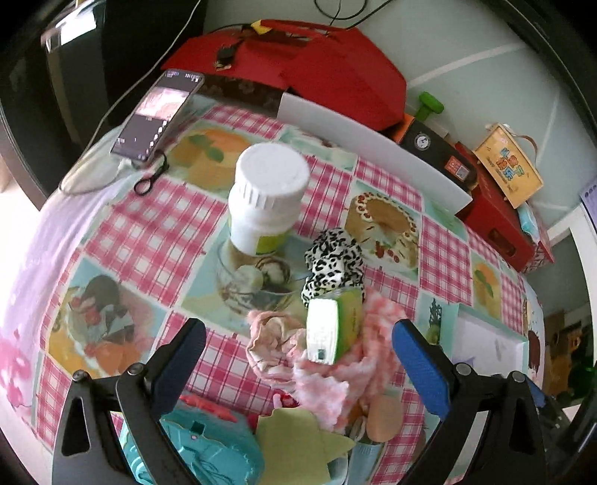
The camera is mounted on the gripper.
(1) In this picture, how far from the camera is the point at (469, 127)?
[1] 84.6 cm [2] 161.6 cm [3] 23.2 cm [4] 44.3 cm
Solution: 4
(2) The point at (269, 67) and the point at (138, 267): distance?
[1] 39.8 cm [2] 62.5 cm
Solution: 1
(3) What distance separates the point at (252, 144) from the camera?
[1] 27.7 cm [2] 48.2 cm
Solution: 1
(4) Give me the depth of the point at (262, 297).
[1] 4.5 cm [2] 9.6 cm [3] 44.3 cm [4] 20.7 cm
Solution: 4
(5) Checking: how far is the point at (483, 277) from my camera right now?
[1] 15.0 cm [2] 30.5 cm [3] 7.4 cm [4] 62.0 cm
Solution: 2
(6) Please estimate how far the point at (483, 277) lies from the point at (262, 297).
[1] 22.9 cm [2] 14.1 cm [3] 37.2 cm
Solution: 3
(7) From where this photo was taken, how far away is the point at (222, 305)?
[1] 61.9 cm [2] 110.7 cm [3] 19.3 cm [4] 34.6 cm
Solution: 3
